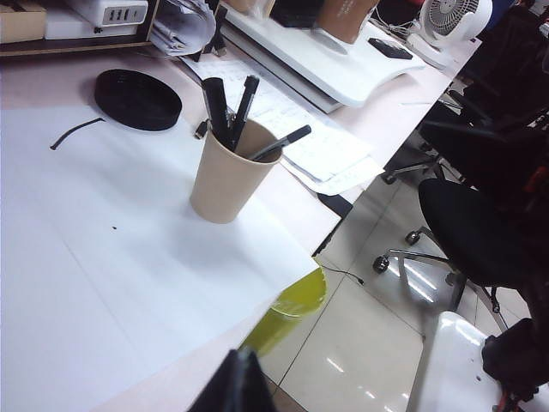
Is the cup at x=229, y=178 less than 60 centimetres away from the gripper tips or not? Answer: yes
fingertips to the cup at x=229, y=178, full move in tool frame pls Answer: 4.1 centimetres to the left, 6.8 centimetres down, 25.6 centimetres forward
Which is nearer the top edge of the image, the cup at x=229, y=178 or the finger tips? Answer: the cup at x=229, y=178
